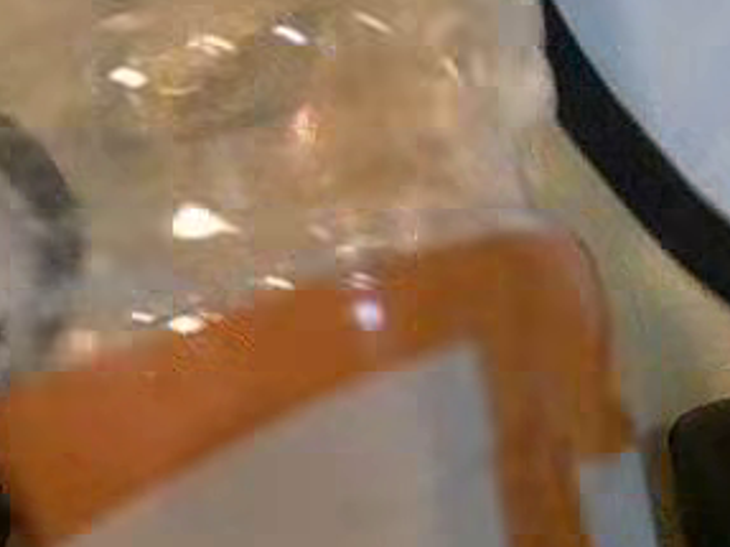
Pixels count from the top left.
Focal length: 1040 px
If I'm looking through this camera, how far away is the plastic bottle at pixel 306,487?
67 millimeters
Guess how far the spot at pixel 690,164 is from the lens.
108 millimeters
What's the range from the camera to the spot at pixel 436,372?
69 millimeters
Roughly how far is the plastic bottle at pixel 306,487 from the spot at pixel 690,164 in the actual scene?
60 millimeters
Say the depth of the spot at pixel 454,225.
74 millimeters
